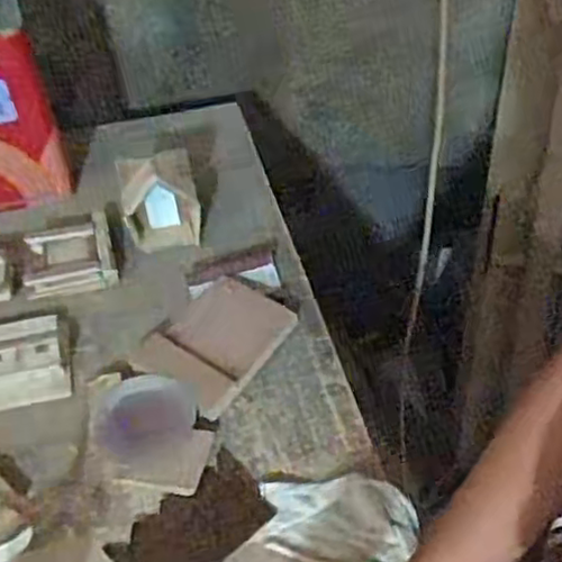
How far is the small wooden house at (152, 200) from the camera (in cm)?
88.1
